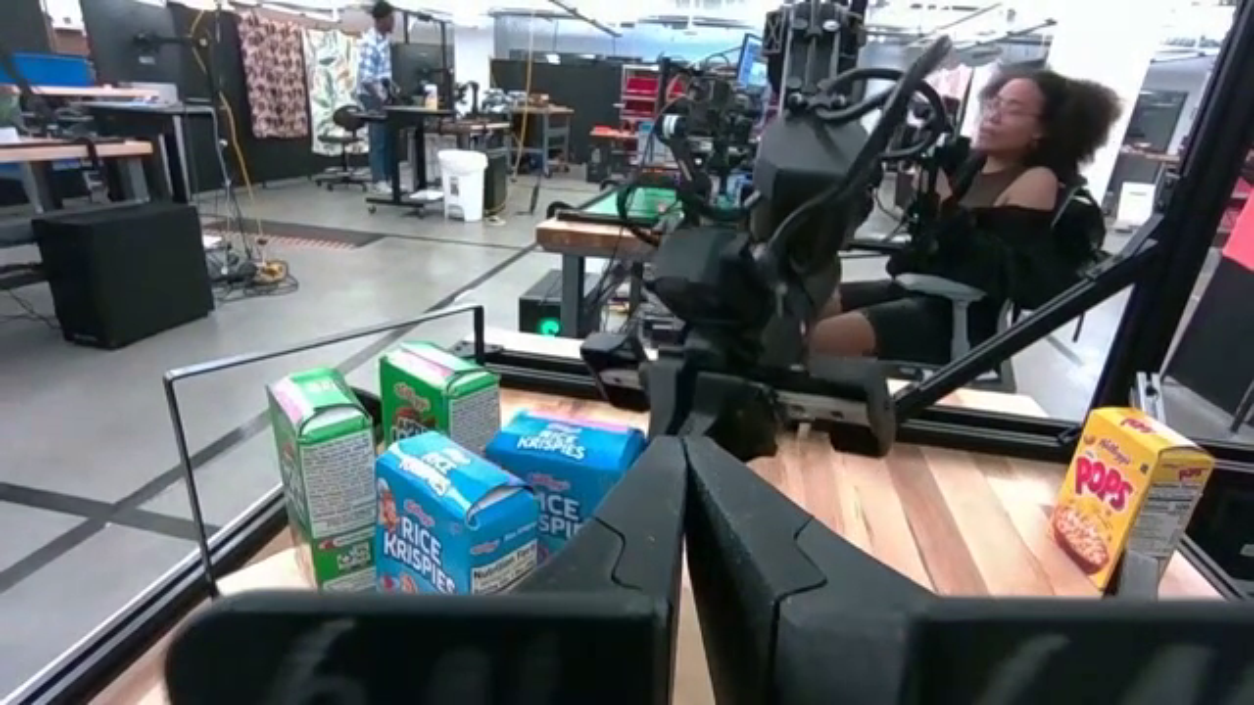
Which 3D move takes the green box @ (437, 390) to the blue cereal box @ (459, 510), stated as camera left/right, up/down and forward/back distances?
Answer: Right by 0.043 metres, down by 0.042 metres, back by 0.114 metres
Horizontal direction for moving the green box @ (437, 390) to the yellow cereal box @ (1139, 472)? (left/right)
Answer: Right
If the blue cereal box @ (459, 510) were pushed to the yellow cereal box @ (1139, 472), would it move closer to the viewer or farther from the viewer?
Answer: Farther
